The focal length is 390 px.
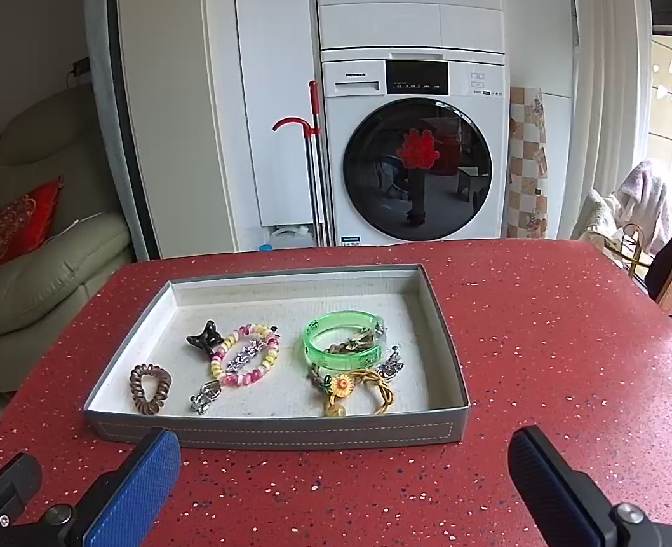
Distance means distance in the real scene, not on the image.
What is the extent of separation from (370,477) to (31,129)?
6.082 ft

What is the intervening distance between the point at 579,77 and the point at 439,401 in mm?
1182

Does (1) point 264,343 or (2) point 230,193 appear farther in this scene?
(2) point 230,193

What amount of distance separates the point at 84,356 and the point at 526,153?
1.386 meters

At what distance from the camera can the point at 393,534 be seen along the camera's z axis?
19.0 cm

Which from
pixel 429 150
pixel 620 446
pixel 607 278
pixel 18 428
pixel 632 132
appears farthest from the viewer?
pixel 429 150

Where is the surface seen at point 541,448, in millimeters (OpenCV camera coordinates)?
(49, 40, 77)

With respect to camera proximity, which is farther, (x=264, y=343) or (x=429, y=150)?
(x=429, y=150)

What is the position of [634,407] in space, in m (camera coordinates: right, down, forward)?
(0.253, 0.104, 0.245)

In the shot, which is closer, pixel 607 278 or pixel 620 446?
pixel 620 446

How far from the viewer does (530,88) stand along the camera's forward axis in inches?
44.62

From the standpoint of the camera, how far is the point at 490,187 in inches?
49.12

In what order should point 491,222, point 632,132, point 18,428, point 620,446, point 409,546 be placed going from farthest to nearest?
point 491,222 → point 632,132 → point 18,428 → point 620,446 → point 409,546

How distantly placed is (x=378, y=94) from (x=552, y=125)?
68.9 centimetres

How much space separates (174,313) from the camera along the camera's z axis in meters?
0.427

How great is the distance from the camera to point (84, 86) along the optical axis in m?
1.250

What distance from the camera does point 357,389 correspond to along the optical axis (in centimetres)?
29.8

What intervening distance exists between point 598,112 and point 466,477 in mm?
1177

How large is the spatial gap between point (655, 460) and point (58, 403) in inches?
21.11

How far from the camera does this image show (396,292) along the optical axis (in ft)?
1.398

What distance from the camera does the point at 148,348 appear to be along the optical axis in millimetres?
365

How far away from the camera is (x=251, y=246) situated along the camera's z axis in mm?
1263

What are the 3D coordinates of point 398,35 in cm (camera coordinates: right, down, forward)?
(18.6, -74.2, 103.9)
